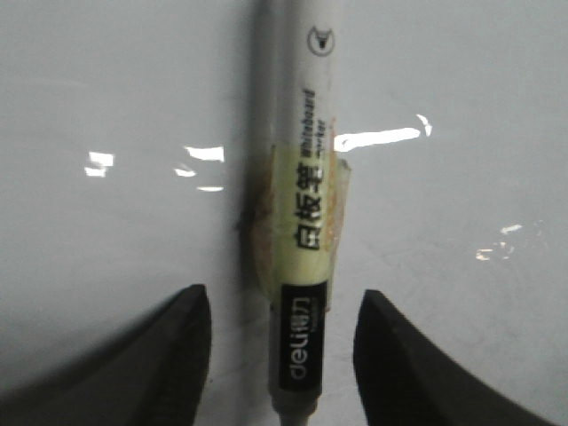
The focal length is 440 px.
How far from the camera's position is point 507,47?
6.52 inches

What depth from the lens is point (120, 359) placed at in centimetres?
7.8

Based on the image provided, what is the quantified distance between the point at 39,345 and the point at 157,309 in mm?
29

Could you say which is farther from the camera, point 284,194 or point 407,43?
point 407,43

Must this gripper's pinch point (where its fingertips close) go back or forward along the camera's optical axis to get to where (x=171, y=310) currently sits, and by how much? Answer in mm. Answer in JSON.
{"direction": "back", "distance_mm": 19}

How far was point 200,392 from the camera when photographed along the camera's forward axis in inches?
3.98

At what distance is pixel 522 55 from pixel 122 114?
0.489 feet

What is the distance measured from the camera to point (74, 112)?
10.4 centimetres

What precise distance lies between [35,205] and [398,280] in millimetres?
119

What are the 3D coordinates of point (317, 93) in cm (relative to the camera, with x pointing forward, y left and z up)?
(10.4, -0.8, 2.4)

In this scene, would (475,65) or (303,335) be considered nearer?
(303,335)

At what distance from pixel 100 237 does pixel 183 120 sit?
1.43 inches

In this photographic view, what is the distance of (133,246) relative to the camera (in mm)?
115

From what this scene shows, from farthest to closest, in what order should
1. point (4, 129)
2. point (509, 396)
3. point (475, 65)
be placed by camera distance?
point (509, 396) > point (475, 65) > point (4, 129)

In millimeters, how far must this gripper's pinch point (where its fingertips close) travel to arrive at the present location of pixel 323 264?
19

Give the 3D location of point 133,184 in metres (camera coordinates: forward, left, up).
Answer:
(0.112, 0.039, 0.003)

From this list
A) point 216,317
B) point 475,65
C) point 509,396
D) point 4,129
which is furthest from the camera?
point 509,396

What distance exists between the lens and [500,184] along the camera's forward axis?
0.581 ft

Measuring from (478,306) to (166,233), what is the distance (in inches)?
5.34

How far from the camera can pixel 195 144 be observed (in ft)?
0.39

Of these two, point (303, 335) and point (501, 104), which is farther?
point (501, 104)

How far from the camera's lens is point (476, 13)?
0.16 meters

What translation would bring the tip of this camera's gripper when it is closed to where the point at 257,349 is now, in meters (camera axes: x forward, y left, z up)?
(0.022, 0.008, -0.015)

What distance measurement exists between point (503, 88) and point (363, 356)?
120 mm

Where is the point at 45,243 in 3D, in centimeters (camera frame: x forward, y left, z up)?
(10.5, 5.7, -1.2)

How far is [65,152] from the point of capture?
0.10m

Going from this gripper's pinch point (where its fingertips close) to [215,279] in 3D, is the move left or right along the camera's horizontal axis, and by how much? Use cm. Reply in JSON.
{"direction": "left", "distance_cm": 2.0}
